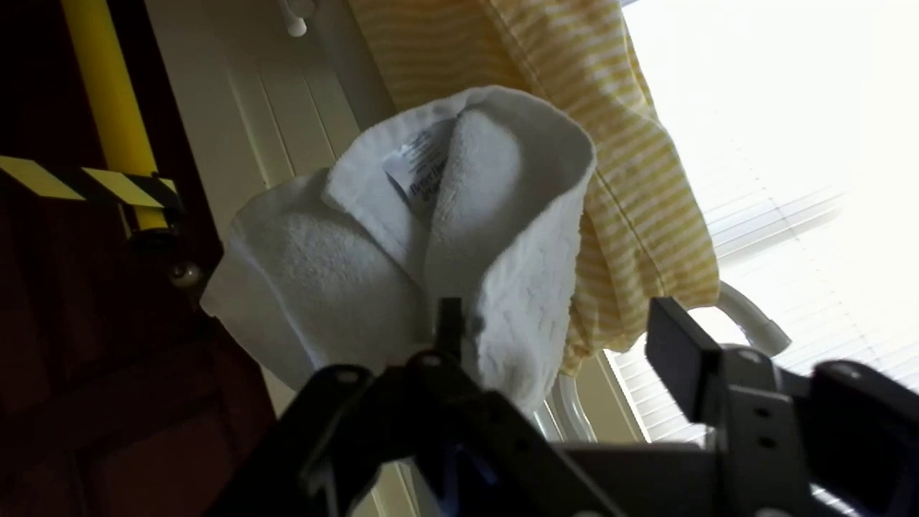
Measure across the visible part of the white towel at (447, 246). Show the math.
Actual span ≈ 13.8 cm
Edges: (238, 212), (575, 267)
Apparent span = √((575 − 238)² + (267 − 212)²) = 341 px
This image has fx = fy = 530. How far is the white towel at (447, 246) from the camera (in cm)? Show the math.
Depth = focal length × actual span ÷ apparent span = 530 × 13.8 ÷ 341 = 21.4 cm
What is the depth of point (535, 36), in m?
0.249
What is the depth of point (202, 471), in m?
0.859
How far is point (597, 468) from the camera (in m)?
0.091
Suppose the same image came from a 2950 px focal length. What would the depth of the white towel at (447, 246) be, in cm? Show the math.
Depth = focal length × actual span ÷ apparent span = 2950 × 13.8 ÷ 341 = 119.4 cm
